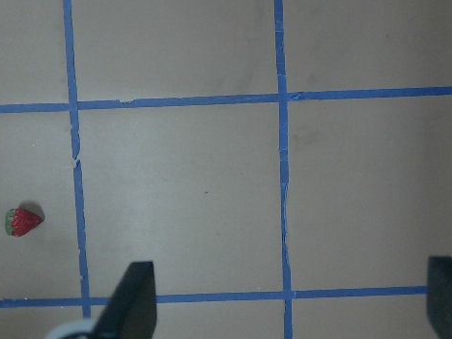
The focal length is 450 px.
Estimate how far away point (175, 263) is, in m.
0.540
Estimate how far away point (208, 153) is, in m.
0.529
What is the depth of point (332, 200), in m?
0.534
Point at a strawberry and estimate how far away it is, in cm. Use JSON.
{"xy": [22, 220], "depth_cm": 51.4}
